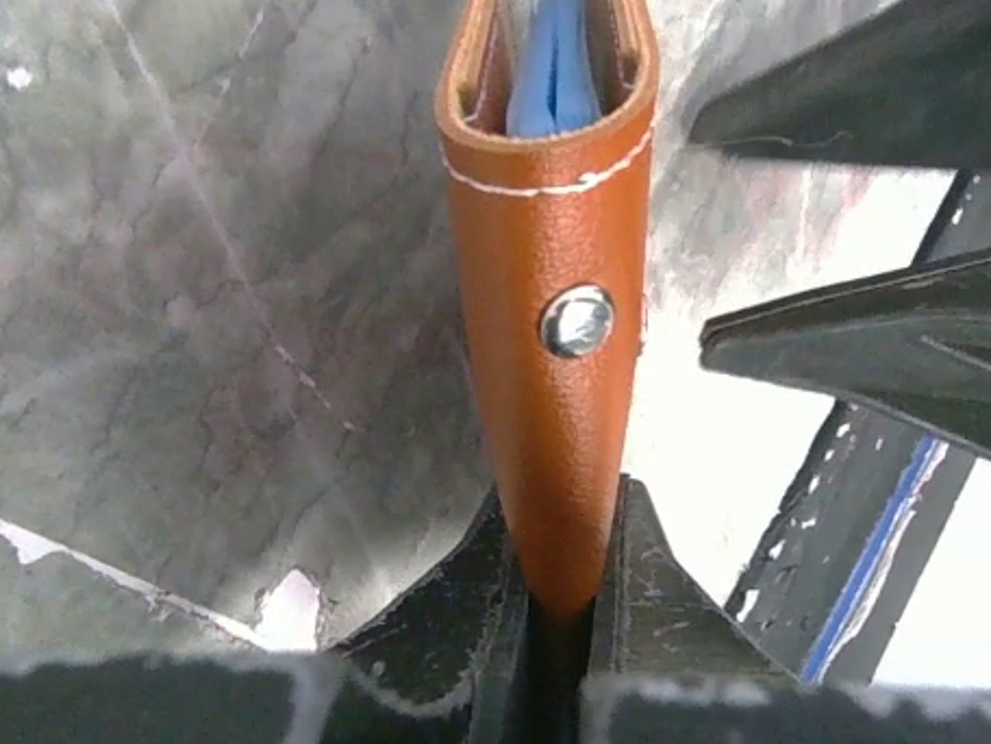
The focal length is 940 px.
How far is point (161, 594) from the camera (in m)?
0.130
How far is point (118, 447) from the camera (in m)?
0.120
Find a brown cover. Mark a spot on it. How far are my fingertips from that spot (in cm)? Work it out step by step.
Where the fingertips would meet: at (584, 494), depth ~ 14.9 cm
Brown cover: at (546, 194), depth ~ 6.9 cm
Forward = object depth - fingertip depth = 6.9 - 14.9 = -8.0 cm
Right of the fingertips ~ 0.0 cm
Down from the fingertips ~ -3.1 cm
Distance = sqrt(forward**2 + right**2 + down**2) = sqrt((-8.0)**2 + 0.0**2 + (-3.1)**2) = 8.6 cm
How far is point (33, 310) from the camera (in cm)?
10.8
